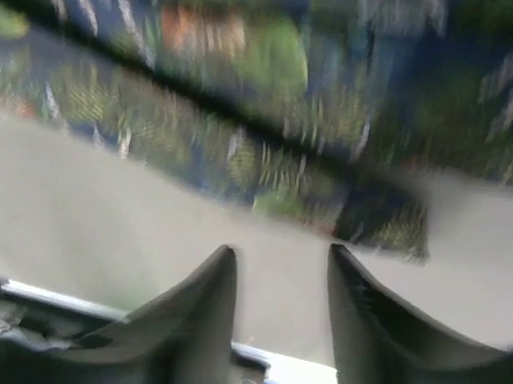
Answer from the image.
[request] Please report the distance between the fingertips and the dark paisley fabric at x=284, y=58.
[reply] Approx. 0.073 m
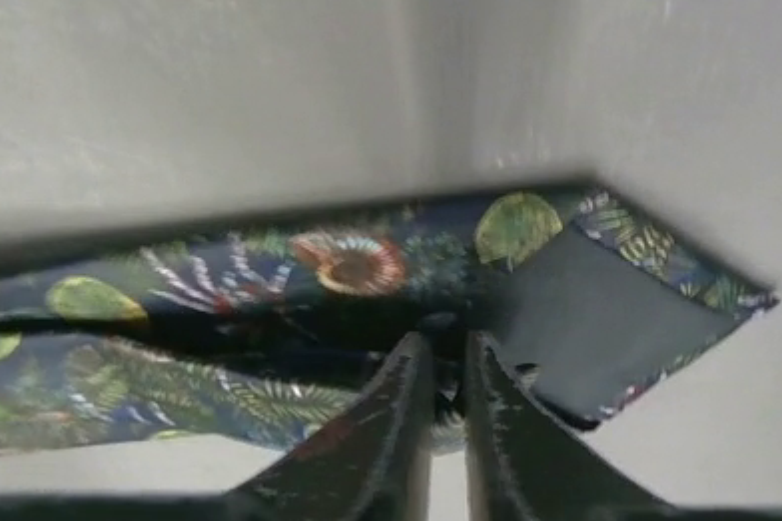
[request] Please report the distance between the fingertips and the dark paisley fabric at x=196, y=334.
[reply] Approx. 0.056 m
